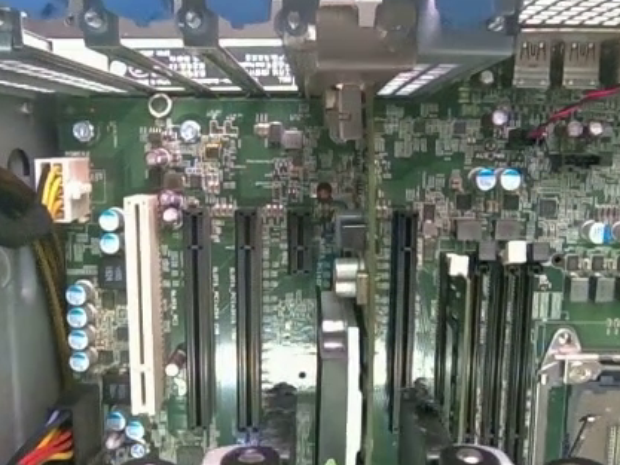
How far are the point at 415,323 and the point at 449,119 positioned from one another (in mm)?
82

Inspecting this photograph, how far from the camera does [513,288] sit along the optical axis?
0.233 m

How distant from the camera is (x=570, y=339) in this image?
0.236 meters

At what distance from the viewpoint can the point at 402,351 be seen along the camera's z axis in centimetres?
23.5

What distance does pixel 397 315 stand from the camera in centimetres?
23.2

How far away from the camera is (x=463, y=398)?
0.781 ft

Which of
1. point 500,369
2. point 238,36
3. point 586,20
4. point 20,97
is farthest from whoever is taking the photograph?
point 500,369

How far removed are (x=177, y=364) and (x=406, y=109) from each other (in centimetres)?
13.6

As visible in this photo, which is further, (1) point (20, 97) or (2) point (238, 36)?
(1) point (20, 97)

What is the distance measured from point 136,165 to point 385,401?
0.138 m

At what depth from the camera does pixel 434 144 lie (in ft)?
0.745

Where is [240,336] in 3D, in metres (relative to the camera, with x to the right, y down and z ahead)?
(-0.028, 0.042, 0.237)

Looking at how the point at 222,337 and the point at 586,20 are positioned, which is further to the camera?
the point at 222,337

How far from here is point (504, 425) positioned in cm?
24.0

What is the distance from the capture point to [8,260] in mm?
194

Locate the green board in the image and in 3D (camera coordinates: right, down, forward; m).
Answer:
(558,207), at (0.098, -0.010, 0.229)

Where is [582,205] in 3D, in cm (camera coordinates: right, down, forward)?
(10.8, -1.1, 22.9)

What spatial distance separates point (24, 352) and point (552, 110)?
0.220 m
